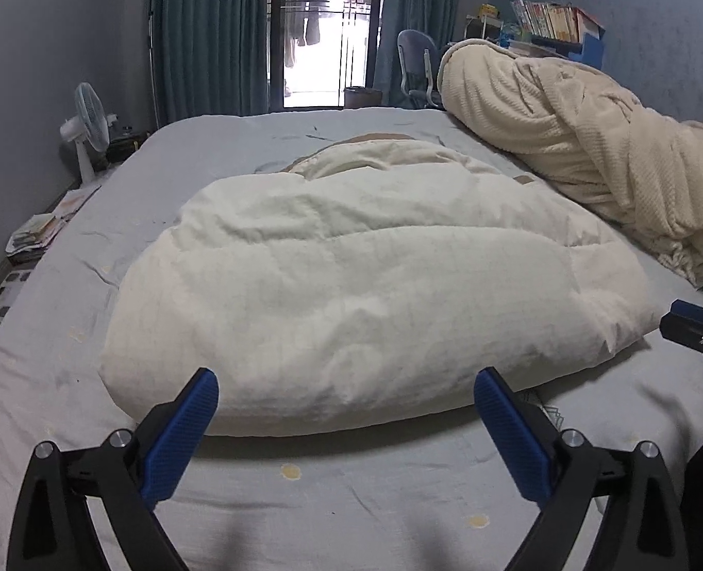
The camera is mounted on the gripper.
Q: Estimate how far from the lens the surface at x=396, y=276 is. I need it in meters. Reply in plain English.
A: The range from the camera to the surface at x=396, y=276 is 0.194 m.
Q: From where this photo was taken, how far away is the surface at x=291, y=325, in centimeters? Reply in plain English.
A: The depth of the surface at x=291, y=325 is 17.9 cm.
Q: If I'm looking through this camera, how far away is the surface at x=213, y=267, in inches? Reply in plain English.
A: The surface at x=213, y=267 sits 7.6 in from the camera.
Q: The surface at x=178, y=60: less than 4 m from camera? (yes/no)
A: Yes.
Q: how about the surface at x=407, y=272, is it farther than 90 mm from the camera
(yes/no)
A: Yes.
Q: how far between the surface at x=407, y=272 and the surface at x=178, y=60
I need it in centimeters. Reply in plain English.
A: The 3D distance between the surface at x=407, y=272 and the surface at x=178, y=60 comes to 250.2 cm.
